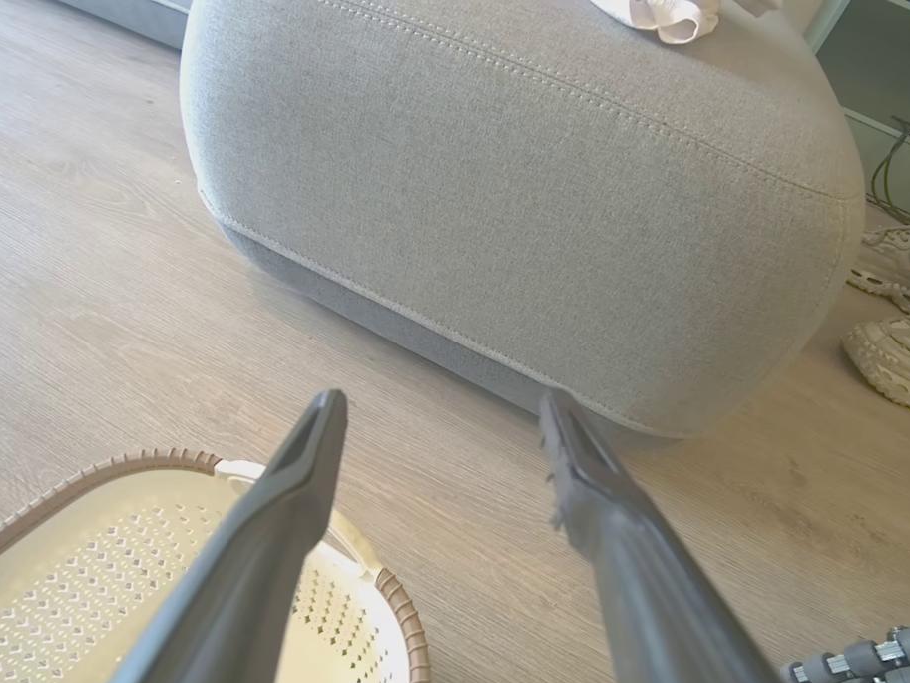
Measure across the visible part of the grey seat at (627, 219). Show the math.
Actual size ~ 54.4 cm
Edge pixels: (217, 219), (862, 219)
Size in pixels = 862 - 217 = 645 px
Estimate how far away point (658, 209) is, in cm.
31.5
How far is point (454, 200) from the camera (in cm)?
36.7
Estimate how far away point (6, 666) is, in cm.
26.2
